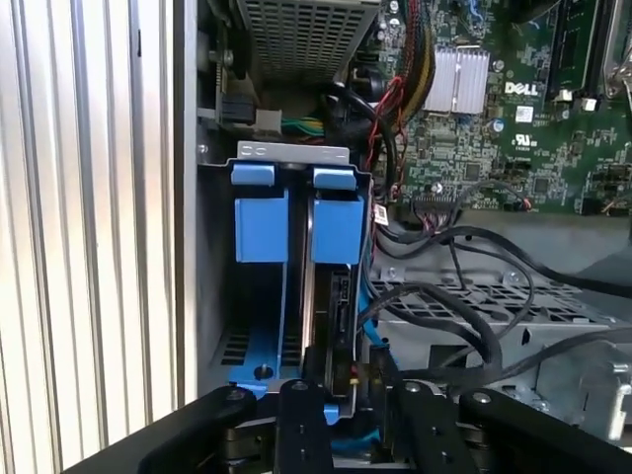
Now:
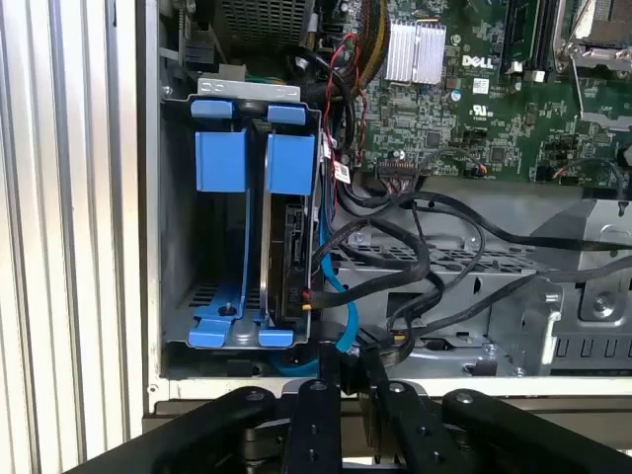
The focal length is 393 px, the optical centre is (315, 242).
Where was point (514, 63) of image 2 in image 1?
[563, 91]
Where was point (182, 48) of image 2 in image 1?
[219, 105]
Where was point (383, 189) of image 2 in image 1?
[419, 223]
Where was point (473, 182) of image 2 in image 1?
[514, 214]
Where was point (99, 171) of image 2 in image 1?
[123, 208]
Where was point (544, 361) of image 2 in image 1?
[612, 437]
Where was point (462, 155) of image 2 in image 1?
[503, 188]
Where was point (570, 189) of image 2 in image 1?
[618, 220]
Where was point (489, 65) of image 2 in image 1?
[533, 92]
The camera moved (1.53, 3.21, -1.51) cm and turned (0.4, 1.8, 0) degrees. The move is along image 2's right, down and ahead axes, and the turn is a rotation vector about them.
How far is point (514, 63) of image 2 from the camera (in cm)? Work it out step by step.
Match in image 1: (563, 91)
Lens distortion: small
Without the rotation = (563, 91) rotated by (-0.4, -1.8, 0) degrees = (545, 97)
Shift in y = 97 - 63 = 34 px
Pixels from centre = 97 - 242 = -145 px
Depth = (focal length × move down - pixels from centre × move ahead) / shift = (393 × 3.21 - (-145) × (-1.51)) / 34 = (1261.53 - 218.95) / 34 = 1042.58 / 34 = 30.7 cm
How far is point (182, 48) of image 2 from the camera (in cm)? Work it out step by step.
Match in image 1: (219, 105)
Lens distortion: small
Without the rotation = (219, 105) rotated by (-0.4, -1.8, 0) degrees = (206, 107)
Shift in y = 107 - 48 = 59 px
Pixels from centre = 107 - 242 = -135 px
Depth = (focal length × move down - pixels from centre × move ahead) / shift = (393 × 3.21 - (-135) × (-1.51)) / 59 = (1261.53 - 203.85) / 59 = 1057.68 / 59 = 17.9 cm
